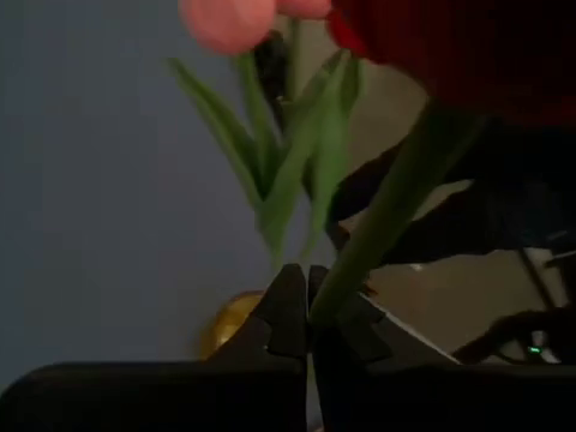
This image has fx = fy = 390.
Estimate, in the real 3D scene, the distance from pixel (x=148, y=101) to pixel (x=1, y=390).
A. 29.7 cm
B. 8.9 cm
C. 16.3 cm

A. 29.7 cm

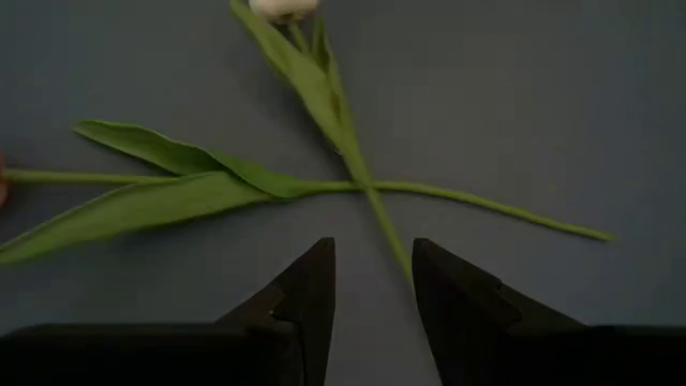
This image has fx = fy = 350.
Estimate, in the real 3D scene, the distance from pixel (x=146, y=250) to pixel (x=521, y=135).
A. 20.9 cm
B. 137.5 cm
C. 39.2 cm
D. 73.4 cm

A. 20.9 cm

